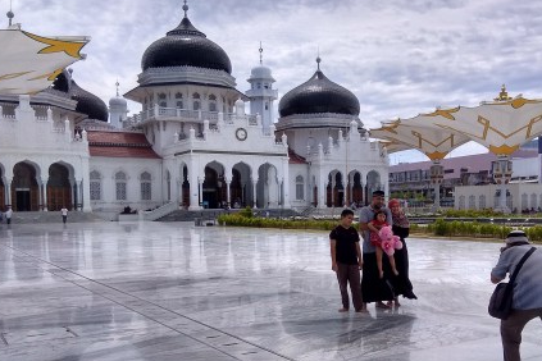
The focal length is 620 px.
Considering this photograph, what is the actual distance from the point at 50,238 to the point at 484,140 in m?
25.1

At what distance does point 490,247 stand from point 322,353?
38.4ft

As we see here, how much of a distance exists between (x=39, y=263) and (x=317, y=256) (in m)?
6.08

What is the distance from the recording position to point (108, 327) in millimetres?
6724

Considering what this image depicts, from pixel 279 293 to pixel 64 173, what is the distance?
37597mm

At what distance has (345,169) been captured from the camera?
2026 inches

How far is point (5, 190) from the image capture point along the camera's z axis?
39008 millimetres

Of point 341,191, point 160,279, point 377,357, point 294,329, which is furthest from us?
point 341,191

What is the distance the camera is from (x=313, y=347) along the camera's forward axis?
5.63m

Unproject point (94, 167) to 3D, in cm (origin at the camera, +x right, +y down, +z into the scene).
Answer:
(-1228, -92, 4384)

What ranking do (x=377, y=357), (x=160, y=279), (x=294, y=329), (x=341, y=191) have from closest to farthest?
(x=377, y=357) < (x=294, y=329) < (x=160, y=279) < (x=341, y=191)

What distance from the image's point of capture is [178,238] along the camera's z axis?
70.7 ft

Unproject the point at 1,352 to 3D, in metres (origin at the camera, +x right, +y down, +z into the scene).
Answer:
(-2.43, 1.56, 5.69)

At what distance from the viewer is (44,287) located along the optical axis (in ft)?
32.3

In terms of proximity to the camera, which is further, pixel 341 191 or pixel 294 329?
pixel 341 191

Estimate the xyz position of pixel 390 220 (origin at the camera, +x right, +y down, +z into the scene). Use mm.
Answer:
(1441, 488, 7409)

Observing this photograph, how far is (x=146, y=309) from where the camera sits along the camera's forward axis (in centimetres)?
773

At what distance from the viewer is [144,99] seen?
5017 centimetres

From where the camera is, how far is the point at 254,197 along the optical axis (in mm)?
46394

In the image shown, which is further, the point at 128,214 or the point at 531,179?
the point at 531,179

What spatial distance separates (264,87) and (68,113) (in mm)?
23857

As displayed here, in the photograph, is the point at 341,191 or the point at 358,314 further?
the point at 341,191

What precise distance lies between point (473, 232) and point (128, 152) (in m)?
32.1
